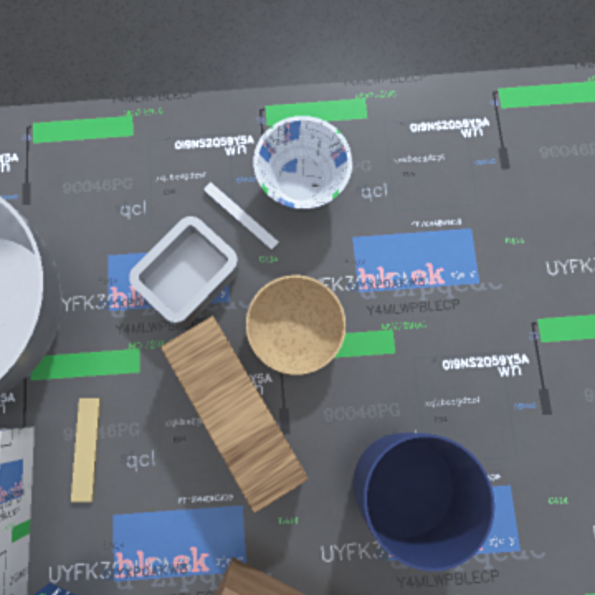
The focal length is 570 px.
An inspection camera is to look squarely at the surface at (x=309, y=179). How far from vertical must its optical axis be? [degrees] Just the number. 0
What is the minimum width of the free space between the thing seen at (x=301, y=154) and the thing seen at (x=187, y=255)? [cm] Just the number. 5.5
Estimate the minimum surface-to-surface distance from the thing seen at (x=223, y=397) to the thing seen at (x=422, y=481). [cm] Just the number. 3.8
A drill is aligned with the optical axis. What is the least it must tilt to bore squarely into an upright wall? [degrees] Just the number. 79
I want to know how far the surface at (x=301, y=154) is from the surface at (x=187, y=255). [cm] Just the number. 14.2
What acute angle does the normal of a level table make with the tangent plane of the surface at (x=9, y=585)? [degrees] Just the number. 0
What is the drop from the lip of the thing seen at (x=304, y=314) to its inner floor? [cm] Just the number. 2.9
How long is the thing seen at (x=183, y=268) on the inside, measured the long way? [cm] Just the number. 6.7
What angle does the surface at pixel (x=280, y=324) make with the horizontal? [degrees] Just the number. 0
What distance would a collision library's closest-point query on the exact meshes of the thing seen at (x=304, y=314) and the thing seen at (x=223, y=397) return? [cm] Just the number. 1.4
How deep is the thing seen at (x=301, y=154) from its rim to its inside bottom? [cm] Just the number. 4.0
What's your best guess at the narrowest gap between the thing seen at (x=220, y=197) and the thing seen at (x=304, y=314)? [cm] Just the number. 3.7
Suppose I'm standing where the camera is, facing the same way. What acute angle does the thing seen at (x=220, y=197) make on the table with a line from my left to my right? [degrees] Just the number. 42
